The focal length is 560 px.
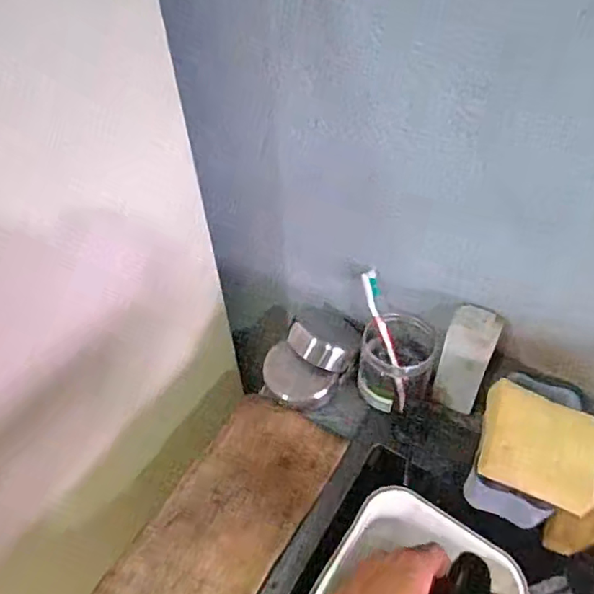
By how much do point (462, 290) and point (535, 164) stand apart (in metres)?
0.172

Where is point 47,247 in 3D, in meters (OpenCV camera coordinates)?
(-0.262, -0.052, 0.583)

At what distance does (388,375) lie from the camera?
704 millimetres

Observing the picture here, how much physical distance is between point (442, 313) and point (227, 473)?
0.317 m

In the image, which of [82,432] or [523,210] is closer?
[523,210]

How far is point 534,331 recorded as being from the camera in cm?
61.1

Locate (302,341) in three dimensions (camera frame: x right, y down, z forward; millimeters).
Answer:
(7, 57, 714)

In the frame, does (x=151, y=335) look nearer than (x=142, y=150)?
No

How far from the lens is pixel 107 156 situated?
0.607 metres

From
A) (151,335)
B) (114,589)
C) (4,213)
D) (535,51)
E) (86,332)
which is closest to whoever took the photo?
(535,51)

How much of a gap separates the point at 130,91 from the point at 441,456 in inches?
22.00

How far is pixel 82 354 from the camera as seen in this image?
0.673 m

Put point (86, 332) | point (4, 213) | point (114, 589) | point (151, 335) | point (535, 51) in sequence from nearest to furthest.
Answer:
point (535, 51), point (4, 213), point (114, 589), point (86, 332), point (151, 335)

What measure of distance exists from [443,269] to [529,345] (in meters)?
0.129

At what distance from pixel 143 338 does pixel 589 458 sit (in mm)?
542

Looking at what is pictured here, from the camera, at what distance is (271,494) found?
0.646m

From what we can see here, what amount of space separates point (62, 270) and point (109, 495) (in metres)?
0.352

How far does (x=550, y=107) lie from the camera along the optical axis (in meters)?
0.481

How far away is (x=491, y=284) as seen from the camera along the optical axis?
1.995 feet

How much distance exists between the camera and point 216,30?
0.521m

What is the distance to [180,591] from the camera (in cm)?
58.4

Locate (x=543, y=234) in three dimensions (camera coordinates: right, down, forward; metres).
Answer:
(0.238, -0.060, 0.536)
